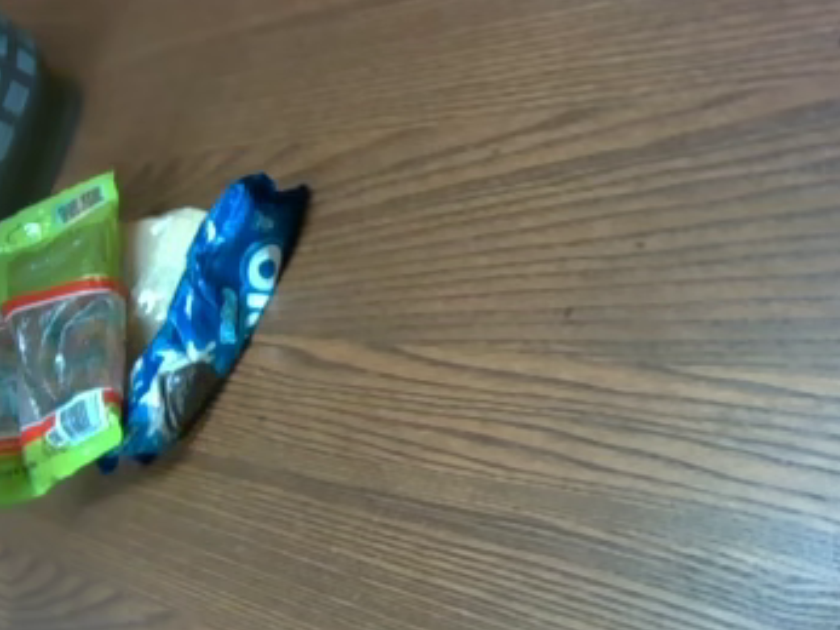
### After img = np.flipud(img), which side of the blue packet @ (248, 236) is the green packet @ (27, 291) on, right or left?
left

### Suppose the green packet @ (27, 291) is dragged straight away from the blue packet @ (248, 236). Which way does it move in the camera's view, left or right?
left

